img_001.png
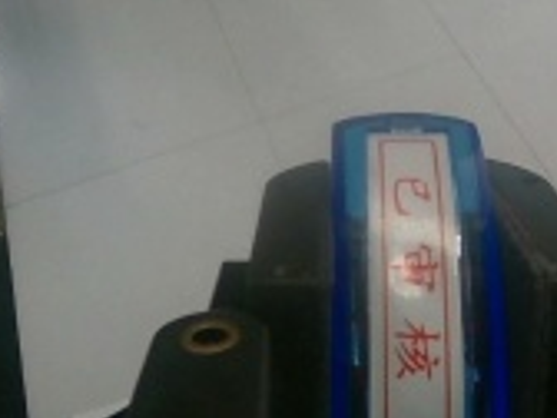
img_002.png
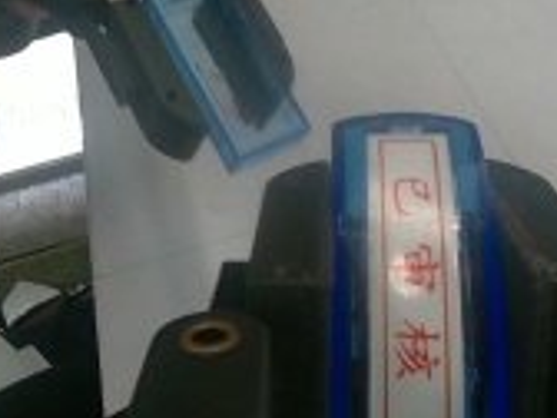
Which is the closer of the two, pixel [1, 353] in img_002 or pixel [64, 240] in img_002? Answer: Pixel [1, 353] in img_002
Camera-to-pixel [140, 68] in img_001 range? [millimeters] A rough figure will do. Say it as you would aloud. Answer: Three hundred twenty-eight millimetres
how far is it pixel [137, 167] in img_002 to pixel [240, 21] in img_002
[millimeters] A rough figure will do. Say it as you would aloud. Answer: One hundred eighty-three millimetres
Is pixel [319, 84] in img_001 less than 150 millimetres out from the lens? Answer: No
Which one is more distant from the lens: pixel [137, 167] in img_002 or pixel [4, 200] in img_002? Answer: Pixel [4, 200] in img_002
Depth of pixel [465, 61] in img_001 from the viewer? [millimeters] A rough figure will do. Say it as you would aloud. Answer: Three hundred three millimetres
